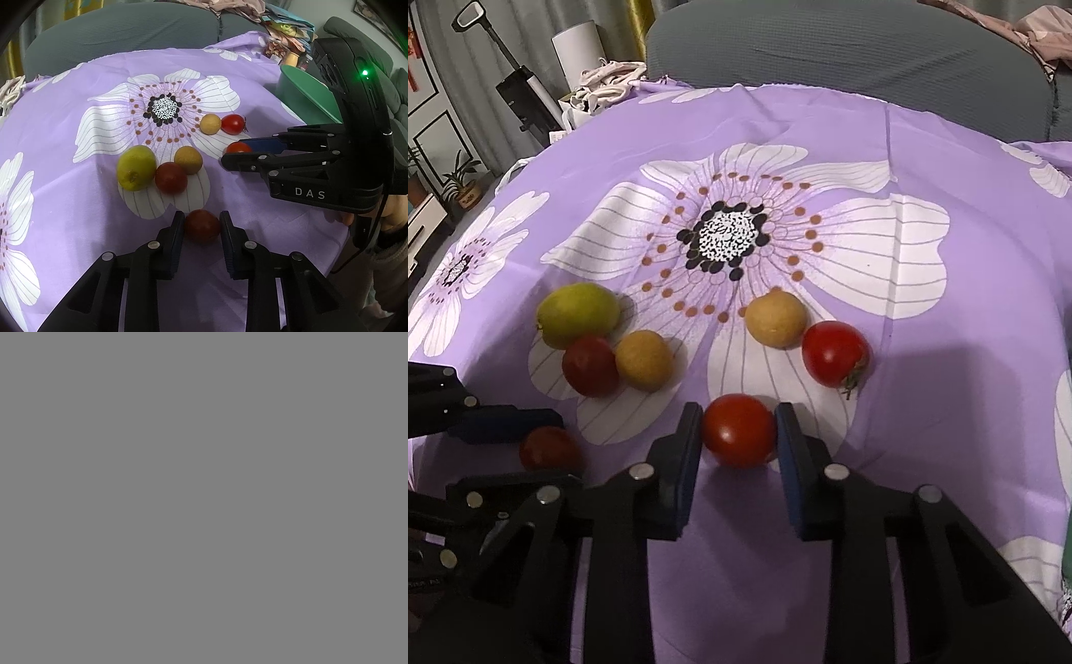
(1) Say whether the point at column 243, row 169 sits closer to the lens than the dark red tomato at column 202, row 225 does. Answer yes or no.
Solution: no
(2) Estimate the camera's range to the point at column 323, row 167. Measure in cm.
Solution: 7.7 centimetres
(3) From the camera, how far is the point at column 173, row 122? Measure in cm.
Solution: 18.0 centimetres
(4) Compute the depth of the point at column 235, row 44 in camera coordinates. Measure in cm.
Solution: 46.1 centimetres
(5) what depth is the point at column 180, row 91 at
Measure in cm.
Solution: 19.4 centimetres
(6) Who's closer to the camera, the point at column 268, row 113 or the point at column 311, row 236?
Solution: the point at column 311, row 236
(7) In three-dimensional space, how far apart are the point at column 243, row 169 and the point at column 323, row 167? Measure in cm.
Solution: 7.3 centimetres
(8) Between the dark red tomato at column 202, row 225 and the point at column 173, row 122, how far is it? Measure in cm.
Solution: 12.7 centimetres
